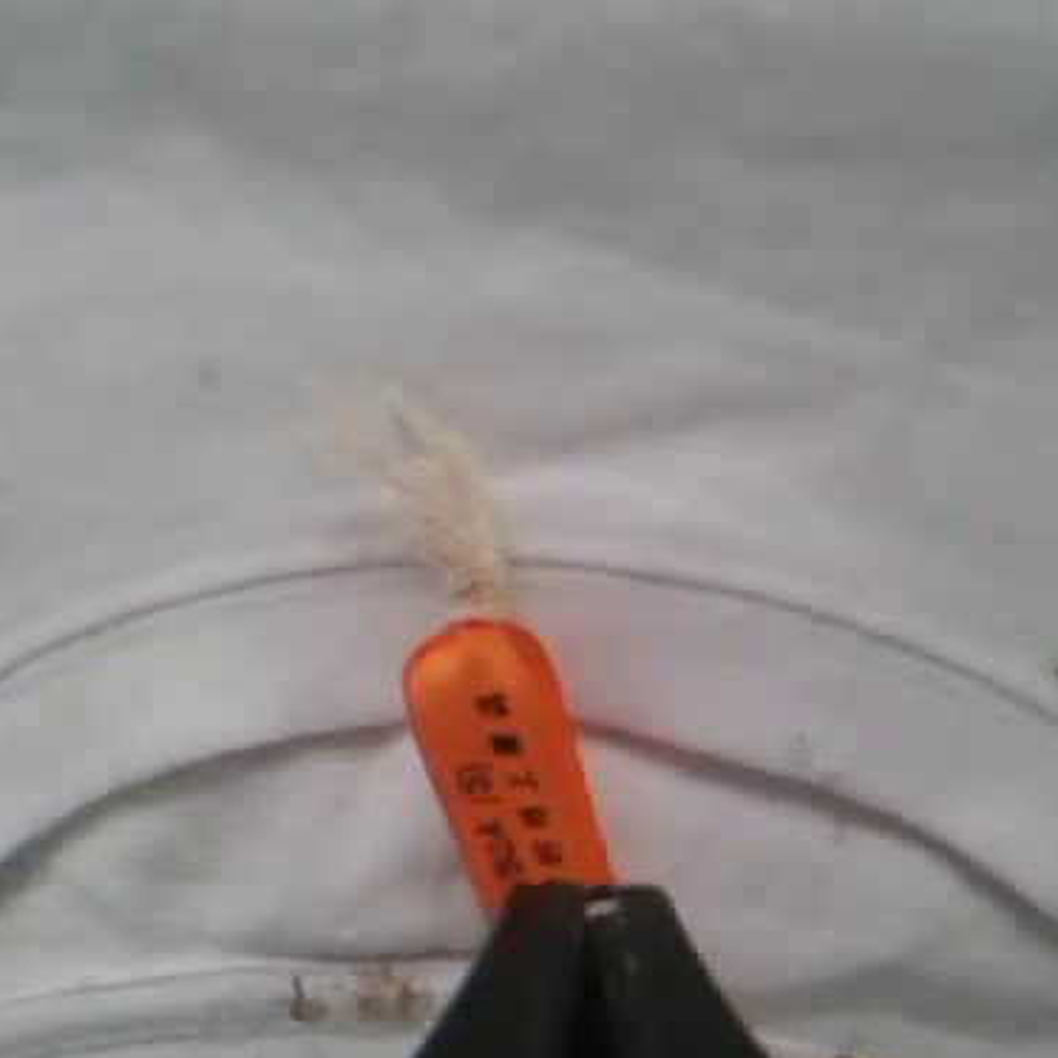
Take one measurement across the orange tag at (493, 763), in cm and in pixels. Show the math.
Physical size ~ 1.5 cm
Endpoints: (435, 782), (573, 738)
Apparent size = sqrt((573 - 435)**2 + (782 - 738)**2) = 145 px
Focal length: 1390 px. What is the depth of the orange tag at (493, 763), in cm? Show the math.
Distance = focal length * physical size / apparent size = 1390 * 1.5 / 145 = 14.4 cm
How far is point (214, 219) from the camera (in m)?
0.145
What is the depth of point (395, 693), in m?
0.157
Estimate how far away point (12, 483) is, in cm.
15.7
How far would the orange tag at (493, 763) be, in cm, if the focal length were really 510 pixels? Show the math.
Distance = focal length * physical size / apparent size = 510 * 1.5 / 145 = 5.3 cm
